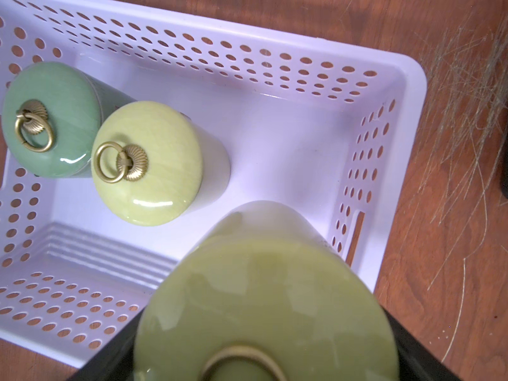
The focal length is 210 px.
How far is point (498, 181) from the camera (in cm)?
19.5
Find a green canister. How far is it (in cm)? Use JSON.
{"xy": [60, 105], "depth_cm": 14.8}
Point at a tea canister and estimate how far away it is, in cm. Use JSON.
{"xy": [161, 165], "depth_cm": 13.7}
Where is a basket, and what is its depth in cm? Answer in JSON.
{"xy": [309, 107], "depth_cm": 20.9}
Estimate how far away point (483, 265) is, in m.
0.201
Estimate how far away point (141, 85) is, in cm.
22.7
